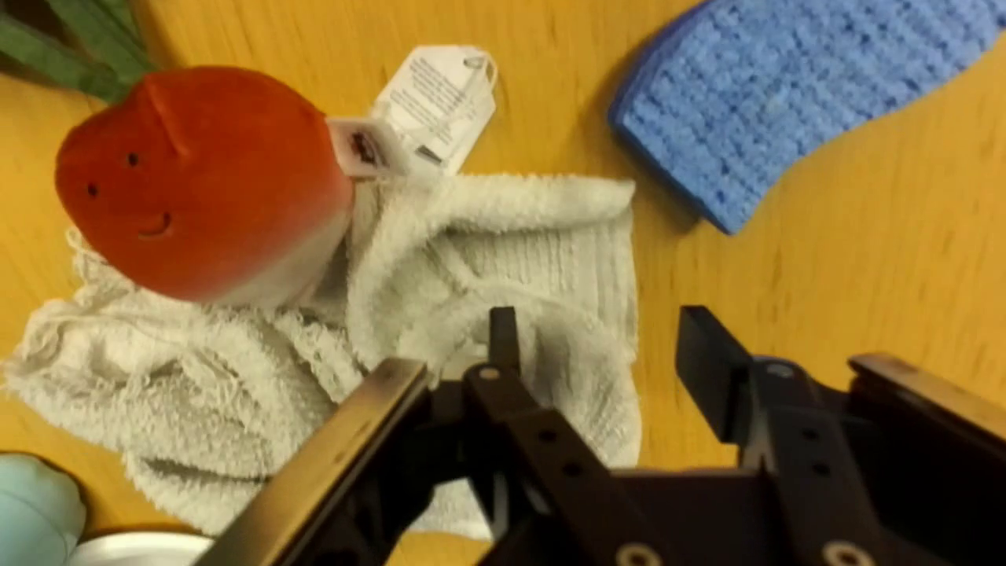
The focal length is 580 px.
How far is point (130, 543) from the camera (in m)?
0.306
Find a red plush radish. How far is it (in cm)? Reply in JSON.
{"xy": [205, 189], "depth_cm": 15.1}
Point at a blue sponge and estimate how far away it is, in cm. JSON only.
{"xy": [773, 97], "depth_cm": 18.6}
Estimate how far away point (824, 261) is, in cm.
23.8
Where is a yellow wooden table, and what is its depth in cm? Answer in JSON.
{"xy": [888, 274], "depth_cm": 24.1}
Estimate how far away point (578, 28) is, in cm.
19.4
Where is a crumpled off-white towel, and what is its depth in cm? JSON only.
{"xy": [196, 400], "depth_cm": 21.4}
